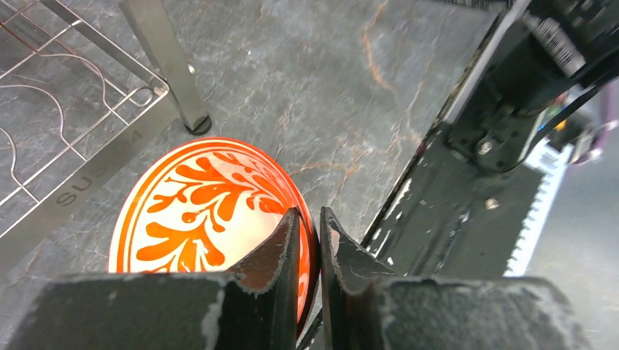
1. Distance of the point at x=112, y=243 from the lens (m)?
The depth is 0.158 meters.
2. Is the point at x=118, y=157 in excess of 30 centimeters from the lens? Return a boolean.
False
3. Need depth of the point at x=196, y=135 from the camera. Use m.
Estimated at 0.284 meters.
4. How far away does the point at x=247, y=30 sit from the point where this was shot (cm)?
Depth: 32.7 centimeters.
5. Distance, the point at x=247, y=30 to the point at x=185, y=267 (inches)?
roughly 9.9 inches
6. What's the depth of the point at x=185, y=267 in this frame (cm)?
About 17.8 centimeters from the camera.
